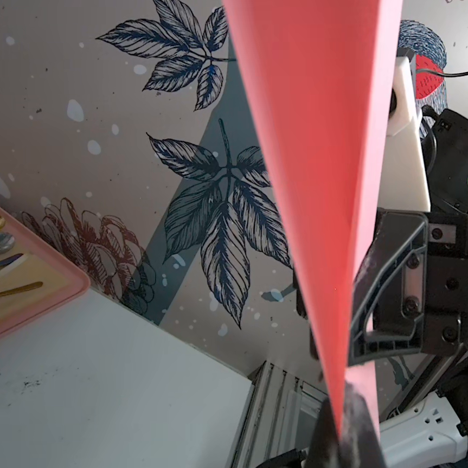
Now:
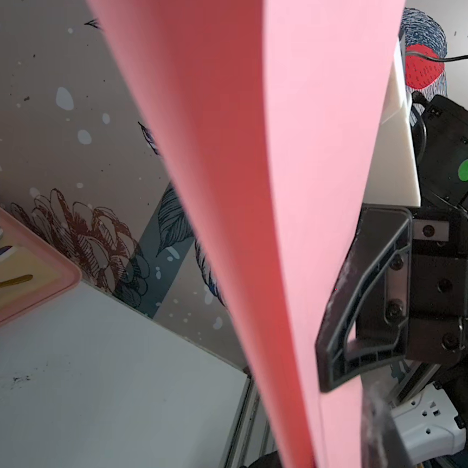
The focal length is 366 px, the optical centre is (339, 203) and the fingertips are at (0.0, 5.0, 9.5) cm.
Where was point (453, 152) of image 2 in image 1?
[462, 162]
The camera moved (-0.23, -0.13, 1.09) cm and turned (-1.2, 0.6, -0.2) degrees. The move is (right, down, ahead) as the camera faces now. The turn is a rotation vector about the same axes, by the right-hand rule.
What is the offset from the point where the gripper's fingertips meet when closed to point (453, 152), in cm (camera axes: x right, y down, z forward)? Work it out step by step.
In image 1: (462, 162)
Lens distortion: small
Without the rotation = (462, 162) rotated by (1.2, -0.6, 0.2) degrees = (458, 155)
Parallax in x = 458 − 453 = 5 px, too small to triangulate
Estimated depth ≈ 24.2 cm
Right of the camera ≈ 7.6 cm
Down from the camera ≈ -3.2 cm
Offset = (right, down, depth) − fingertips = (7.6, -3.2, 24.2) − (0.0, 5.0, 9.5) = (7.6, -8.2, 14.7) cm
If I closed now, would that point be between the fingertips? no
